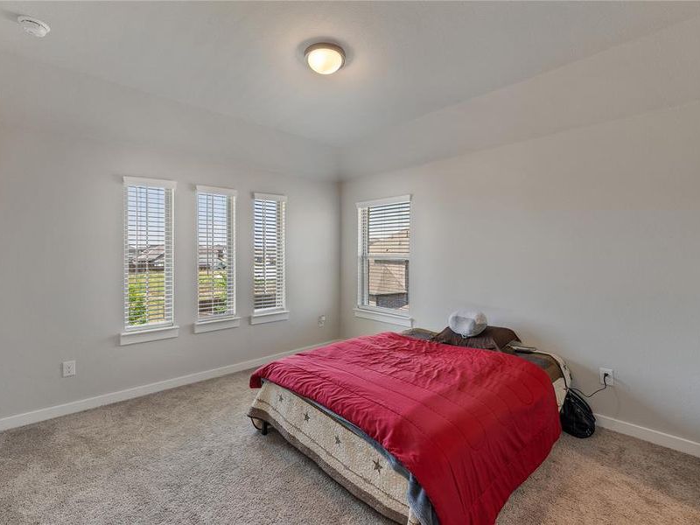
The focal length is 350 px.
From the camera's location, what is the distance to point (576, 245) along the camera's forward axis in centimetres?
289

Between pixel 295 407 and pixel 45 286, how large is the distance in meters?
2.29

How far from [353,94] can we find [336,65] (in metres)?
0.61

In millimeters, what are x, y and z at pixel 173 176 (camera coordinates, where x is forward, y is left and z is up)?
(3443, 1752, 856)

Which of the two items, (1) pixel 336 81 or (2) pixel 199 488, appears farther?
(1) pixel 336 81

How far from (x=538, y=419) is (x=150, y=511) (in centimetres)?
228

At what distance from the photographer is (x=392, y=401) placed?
1.91m

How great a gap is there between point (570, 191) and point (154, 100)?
351cm

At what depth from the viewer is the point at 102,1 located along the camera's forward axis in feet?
6.00

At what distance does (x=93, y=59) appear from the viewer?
7.57ft

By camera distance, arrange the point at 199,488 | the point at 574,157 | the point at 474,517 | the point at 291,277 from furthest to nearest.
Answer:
the point at 291,277, the point at 574,157, the point at 199,488, the point at 474,517

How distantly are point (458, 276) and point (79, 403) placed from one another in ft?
12.1

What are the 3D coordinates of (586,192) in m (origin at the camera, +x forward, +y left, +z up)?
(2.82, -1.91, 0.57)

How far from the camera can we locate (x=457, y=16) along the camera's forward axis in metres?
1.94

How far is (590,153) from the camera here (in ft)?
9.14

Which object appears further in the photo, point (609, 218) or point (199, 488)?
point (609, 218)

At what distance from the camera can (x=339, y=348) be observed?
9.53 ft

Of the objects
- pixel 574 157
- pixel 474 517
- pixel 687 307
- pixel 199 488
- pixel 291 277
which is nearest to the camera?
pixel 474 517

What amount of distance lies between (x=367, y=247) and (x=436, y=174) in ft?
4.36

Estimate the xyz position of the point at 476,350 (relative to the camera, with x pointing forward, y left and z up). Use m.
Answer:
(2.88, -1.04, -0.73)

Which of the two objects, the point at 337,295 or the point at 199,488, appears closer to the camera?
the point at 199,488

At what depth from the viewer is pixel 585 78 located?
7.83 feet

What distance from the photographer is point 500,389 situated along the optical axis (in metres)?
2.11
